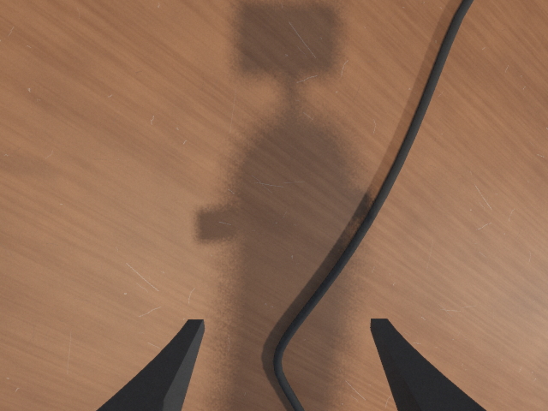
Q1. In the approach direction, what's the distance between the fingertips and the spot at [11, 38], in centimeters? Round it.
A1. Roughly 7 cm ahead of the tips.

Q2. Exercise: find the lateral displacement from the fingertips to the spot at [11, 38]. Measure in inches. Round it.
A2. Best guess: 6 in to the left.

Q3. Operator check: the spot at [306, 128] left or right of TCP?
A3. Going by the photo, right.

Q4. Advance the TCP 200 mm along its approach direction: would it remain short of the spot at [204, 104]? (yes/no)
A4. No

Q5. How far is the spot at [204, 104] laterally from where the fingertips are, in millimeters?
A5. Approximately 54 mm to the left.

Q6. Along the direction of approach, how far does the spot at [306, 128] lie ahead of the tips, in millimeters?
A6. Still 104 mm.

